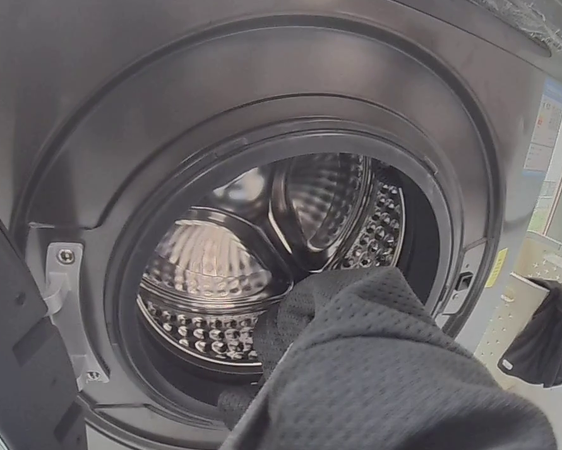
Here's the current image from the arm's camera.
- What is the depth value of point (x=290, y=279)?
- The camera is 647mm from point (x=290, y=279).
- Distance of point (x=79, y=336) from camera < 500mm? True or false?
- True.
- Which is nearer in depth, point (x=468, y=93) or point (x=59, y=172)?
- Point (x=59, y=172) is nearer the lens.
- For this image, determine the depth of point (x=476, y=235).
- Around 326mm.
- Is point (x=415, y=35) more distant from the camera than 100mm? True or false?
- True.
